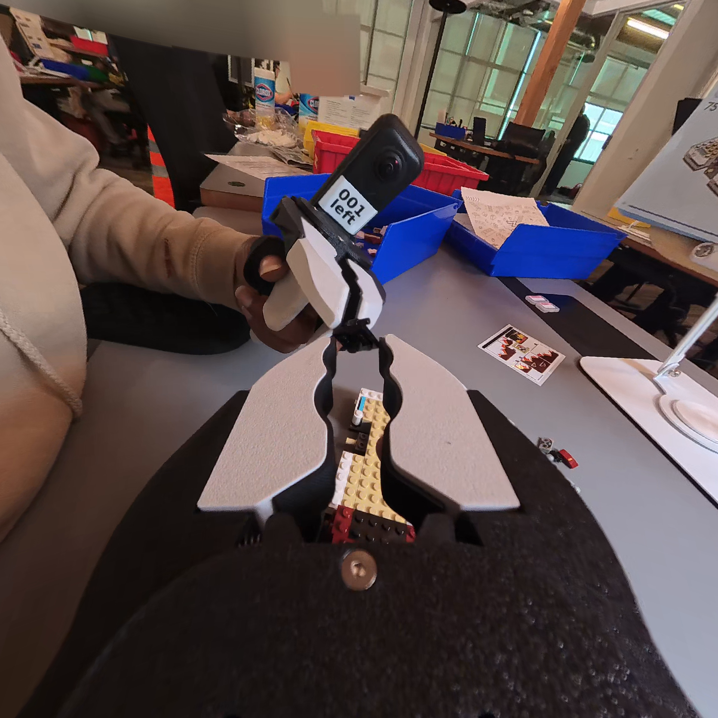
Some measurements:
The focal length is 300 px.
<question>Can you tell if the spot at pixel (331, 343) is more than 20 cm away from the camera? Return a boolean.</question>
<answer>false</answer>
<question>Which is at less depth: the spot at pixel (212, 335) or the spot at pixel (562, 156)?</question>
<answer>spot at pixel (212, 335)</answer>
<question>Would you say the spot at pixel (419, 326) sits under 20 cm away from the camera? Return a boolean.</question>
<answer>false</answer>
